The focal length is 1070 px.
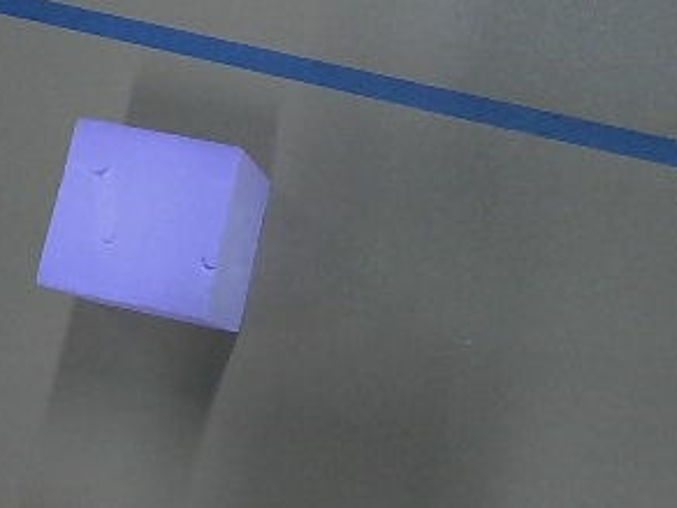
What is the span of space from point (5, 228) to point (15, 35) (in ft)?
0.27

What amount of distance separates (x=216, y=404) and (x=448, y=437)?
0.09 metres

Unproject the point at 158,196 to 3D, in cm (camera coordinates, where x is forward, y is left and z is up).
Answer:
(36.1, 6.1, 2.0)

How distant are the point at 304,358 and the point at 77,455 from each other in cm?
9.6

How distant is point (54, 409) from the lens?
0.42 metres

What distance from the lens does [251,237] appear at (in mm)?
404

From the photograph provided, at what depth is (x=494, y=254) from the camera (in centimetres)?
40.7

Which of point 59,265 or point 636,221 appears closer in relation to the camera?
point 59,265

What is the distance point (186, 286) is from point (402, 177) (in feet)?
0.34

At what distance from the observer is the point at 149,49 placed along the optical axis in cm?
43.3

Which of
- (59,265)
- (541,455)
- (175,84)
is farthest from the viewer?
(175,84)

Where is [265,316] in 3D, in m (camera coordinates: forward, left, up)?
(0.413, 0.028, -0.024)

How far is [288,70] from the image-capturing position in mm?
425

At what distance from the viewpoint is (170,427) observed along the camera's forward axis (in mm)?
411

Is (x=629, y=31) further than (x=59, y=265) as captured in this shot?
Yes

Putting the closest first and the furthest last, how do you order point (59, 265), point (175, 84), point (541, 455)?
point (59, 265) → point (541, 455) → point (175, 84)

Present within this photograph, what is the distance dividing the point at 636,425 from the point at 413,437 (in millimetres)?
80

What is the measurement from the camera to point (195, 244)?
357 millimetres

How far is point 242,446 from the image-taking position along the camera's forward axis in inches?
16.02

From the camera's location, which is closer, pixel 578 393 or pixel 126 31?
pixel 578 393

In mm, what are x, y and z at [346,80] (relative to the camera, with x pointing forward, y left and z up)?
(423, -3, 69)

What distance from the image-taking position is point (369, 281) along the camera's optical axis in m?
0.41

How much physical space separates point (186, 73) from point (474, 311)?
149mm
